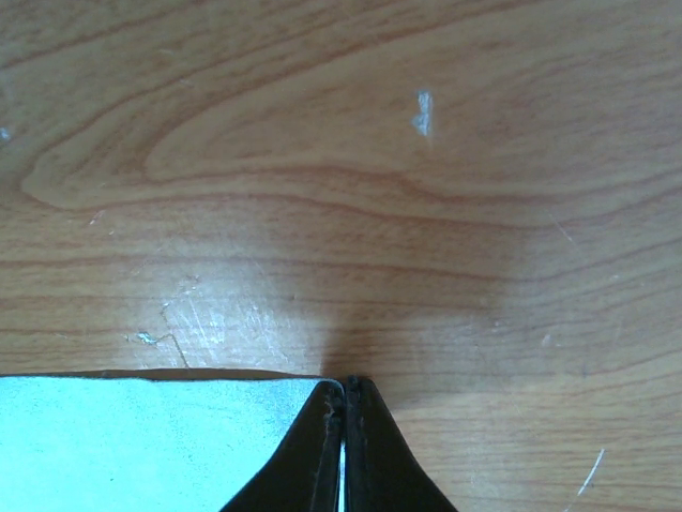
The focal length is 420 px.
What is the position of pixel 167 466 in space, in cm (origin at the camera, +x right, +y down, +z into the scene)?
(-4.7, 5.7, 11.2)

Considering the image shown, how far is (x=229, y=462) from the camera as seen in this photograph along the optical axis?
10.9cm

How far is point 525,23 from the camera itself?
61 millimetres

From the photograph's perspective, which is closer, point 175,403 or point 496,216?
point 496,216

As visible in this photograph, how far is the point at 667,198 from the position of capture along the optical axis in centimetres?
7.0

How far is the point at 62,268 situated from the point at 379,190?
6.8cm

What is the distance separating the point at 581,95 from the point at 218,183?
0.203ft

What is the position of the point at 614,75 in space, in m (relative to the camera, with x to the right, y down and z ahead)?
(0.041, -0.027, 0.063)

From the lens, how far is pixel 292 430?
0.068 meters

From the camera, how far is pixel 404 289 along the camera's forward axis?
82 mm

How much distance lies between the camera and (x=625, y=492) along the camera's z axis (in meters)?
0.102

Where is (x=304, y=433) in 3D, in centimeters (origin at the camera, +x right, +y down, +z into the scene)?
(-0.6, 2.8, 6.6)

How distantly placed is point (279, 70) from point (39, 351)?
0.287 ft

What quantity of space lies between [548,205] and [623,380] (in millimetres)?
45

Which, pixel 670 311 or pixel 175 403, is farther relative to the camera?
pixel 175 403

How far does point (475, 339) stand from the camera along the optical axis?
3.38 inches

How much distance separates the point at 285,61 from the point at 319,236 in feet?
0.100

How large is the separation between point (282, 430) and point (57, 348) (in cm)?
5.7

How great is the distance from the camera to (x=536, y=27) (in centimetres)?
6.1

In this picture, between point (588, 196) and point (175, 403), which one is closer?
point (588, 196)

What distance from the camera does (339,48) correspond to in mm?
65
